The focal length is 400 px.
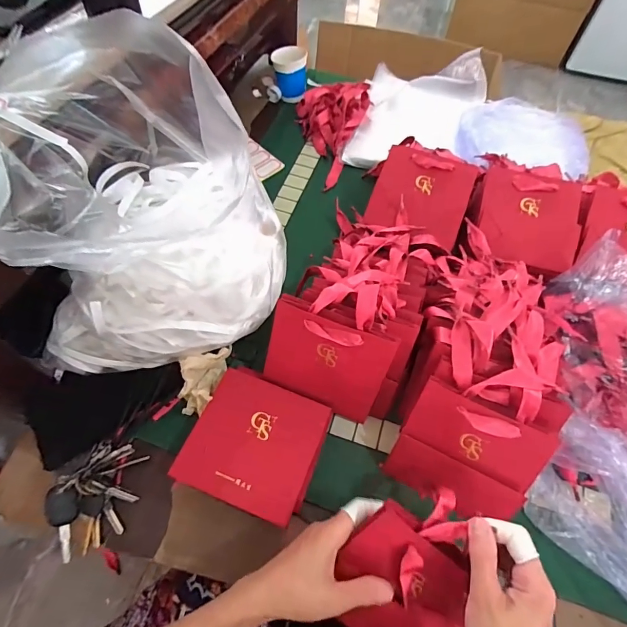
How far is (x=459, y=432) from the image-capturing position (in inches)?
16.92

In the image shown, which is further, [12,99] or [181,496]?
[181,496]

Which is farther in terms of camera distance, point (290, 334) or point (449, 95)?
point (449, 95)

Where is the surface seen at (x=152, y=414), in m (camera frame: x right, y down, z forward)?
(-0.195, 0.123, 0.482)

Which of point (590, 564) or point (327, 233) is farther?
point (327, 233)

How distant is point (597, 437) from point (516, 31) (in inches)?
84.59

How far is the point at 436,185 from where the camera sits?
608mm

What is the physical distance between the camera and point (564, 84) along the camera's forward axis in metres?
1.892

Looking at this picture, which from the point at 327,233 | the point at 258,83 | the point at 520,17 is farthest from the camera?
the point at 520,17

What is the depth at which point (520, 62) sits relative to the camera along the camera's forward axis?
1930 millimetres

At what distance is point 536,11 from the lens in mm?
1783

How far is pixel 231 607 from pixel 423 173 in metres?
0.590

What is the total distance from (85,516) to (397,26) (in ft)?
8.624

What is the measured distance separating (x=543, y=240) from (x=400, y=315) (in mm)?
280

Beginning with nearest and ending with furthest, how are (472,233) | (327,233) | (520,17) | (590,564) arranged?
(590,564)
(472,233)
(327,233)
(520,17)

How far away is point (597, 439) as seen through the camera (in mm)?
414

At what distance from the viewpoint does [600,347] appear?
20.17 inches

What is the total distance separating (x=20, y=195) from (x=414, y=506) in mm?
505

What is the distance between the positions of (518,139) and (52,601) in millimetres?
1310

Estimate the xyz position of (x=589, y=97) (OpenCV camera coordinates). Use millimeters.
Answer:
(1287, -1008, 1852)

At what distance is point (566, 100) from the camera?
1.826m

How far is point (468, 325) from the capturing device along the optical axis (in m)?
0.433

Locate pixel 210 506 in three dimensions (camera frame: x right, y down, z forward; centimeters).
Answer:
(-12.2, 22.7, 46.8)
